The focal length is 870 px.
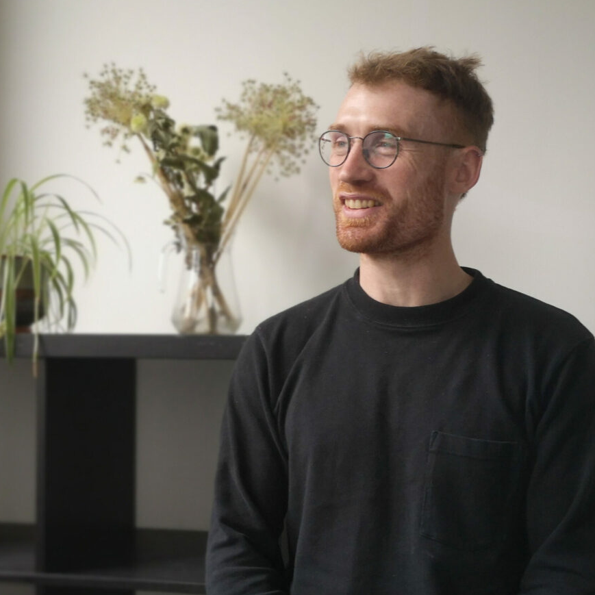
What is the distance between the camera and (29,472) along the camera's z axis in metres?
2.24

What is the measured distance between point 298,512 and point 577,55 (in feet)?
3.93

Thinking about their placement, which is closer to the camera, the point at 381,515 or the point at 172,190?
the point at 381,515

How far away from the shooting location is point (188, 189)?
1899mm

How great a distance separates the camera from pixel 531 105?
6.41 feet

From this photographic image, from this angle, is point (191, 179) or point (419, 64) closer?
point (419, 64)

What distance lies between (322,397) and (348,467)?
121 millimetres

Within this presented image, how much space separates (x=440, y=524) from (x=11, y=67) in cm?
159

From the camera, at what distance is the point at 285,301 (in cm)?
208

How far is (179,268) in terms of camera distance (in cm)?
214

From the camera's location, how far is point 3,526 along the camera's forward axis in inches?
87.3

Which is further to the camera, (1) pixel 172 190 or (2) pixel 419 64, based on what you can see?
(1) pixel 172 190

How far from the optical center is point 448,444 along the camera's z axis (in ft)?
4.41

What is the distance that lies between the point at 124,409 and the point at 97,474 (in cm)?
18

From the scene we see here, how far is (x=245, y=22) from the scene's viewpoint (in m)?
2.09

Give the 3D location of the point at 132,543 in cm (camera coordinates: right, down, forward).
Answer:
(-38, 57, 203)

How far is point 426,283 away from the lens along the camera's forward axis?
1.43m

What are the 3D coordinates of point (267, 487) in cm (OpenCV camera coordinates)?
(-5, 32, 147)

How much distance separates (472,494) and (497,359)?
214 millimetres

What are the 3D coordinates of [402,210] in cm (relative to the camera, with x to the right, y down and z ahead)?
(17, -14, 139)

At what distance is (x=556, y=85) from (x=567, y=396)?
89 centimetres
